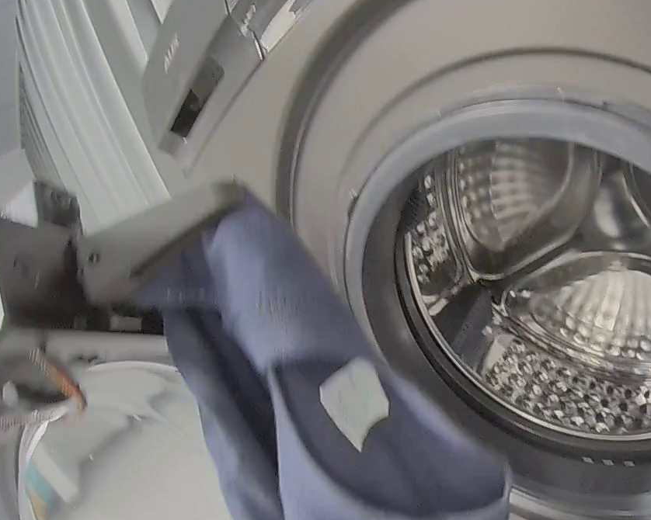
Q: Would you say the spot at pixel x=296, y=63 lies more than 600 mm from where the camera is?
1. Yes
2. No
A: 2
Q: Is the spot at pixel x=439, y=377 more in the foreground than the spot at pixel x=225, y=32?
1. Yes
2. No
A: 2
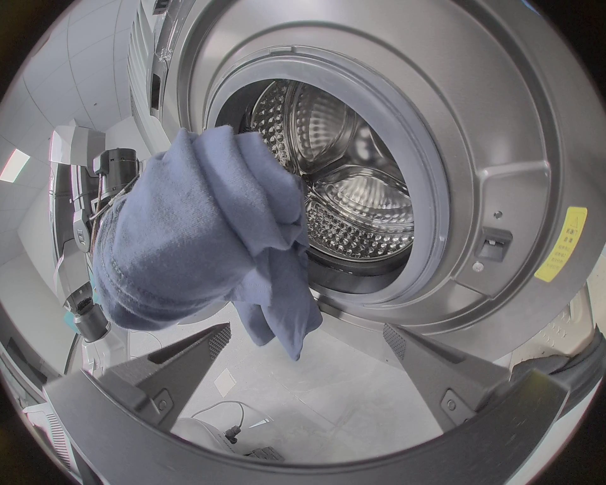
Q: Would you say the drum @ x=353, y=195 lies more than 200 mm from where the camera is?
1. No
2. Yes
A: 2
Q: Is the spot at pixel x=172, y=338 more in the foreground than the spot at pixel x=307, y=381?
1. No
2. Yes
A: 1
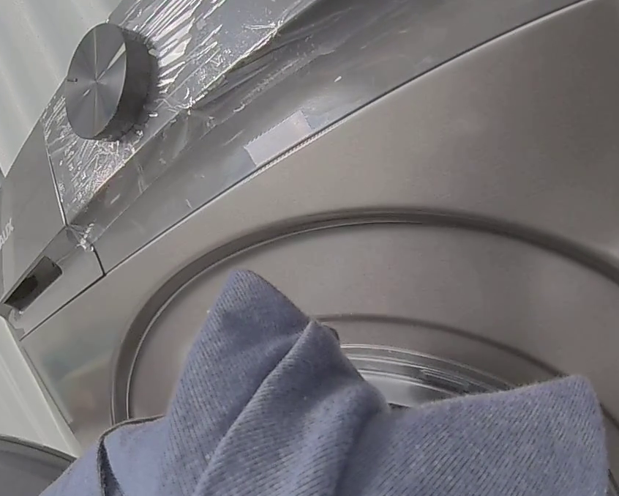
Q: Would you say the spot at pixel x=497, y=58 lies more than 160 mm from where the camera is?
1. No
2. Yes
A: 1
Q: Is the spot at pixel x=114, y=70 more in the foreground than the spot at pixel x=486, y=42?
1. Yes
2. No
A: 2
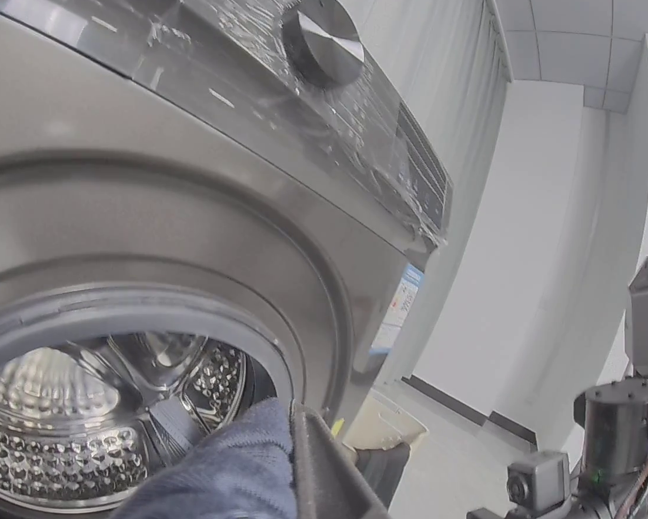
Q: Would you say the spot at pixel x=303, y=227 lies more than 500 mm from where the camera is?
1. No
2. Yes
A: 1
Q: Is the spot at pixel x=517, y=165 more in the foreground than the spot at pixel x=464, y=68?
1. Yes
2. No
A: 2
